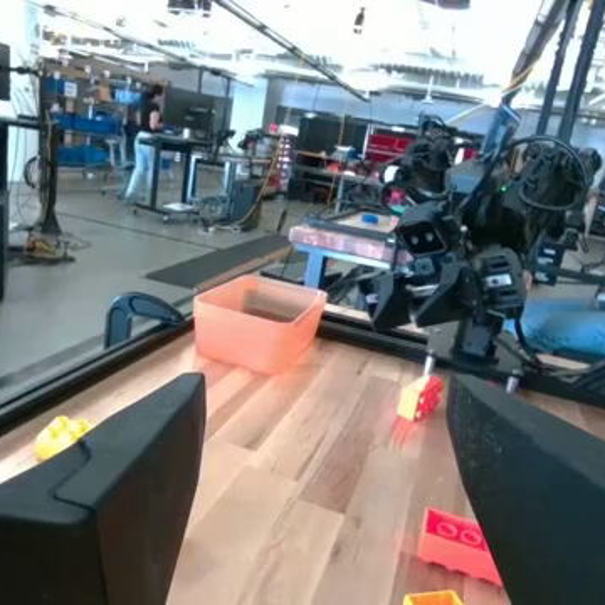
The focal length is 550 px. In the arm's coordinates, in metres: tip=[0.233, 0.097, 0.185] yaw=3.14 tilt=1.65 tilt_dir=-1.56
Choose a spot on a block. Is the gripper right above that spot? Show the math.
Block: pixel (454, 547)
Where the gripper would land: below the picture
Offset right in the picture ≈ 0.130 m
Offset up in the picture ≈ 0.208 m
Picture right, in the arm's axes = (cos(yaw), sin(yaw)) = (cos(3.14), sin(3.14)) = (-1.000, 0.002)
Picture up, in the arm's axes = (-sin(yaw), cos(yaw)) = (-0.002, -1.000)
Move = offset right × picture right + offset up × picture up = 0.130 × (-1.000, 0.002) + 0.208 × (-0.002, -1.000) = (-0.130, -0.208) m
Target = tip + move = (0.233, 0.097) + (-0.130, -0.208) = (0.103, -0.111) m
Length of the move = √((-0.130)² + (-0.208)²) = 0.245 m
Lined up (within 0.02 m)? 0.245 ≥ 0.02, so no
